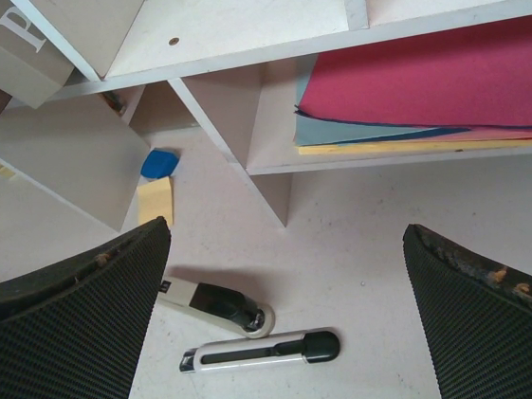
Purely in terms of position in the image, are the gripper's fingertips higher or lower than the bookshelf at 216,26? lower
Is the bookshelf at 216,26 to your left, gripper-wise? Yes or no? yes
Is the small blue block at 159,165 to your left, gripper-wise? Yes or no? yes
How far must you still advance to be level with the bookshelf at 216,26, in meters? approx. 0.163 meters
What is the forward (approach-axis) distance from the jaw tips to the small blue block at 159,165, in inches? approx. 11.2 inches
